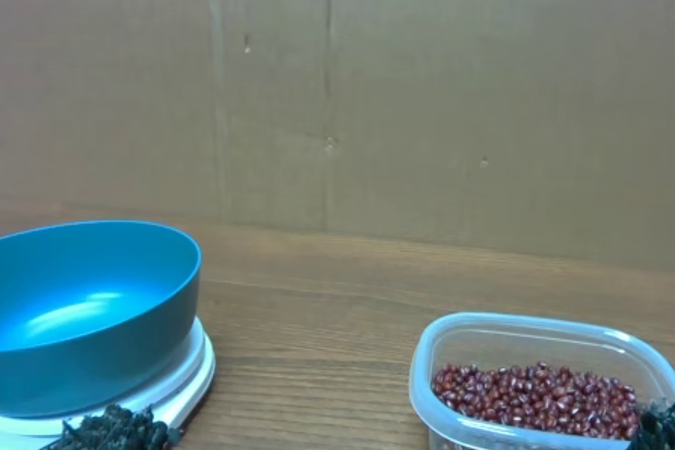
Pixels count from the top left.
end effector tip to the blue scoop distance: 375 mm
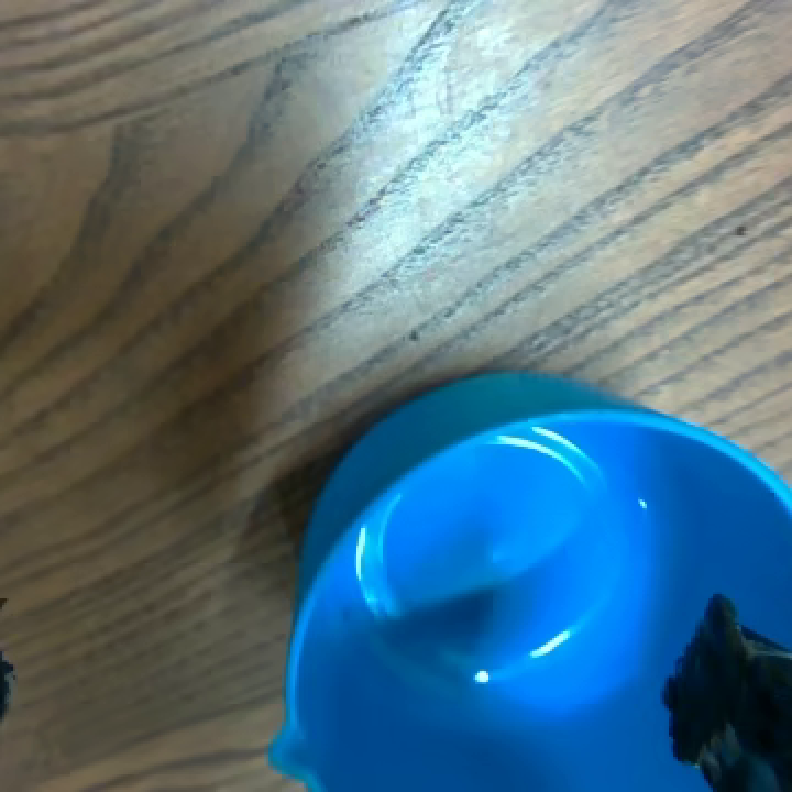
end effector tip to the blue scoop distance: 72 mm
